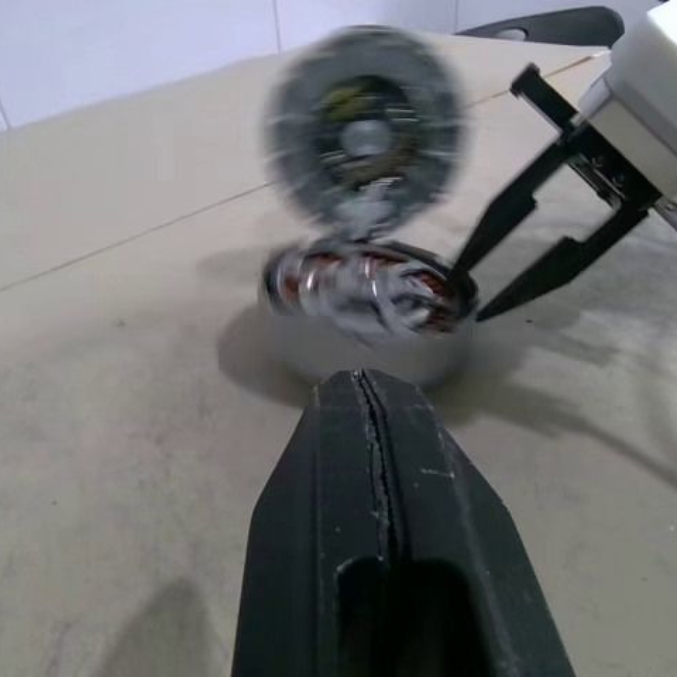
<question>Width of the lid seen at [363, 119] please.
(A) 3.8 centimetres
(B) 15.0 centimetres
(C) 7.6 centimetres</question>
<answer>(C) 7.6 centimetres</answer>
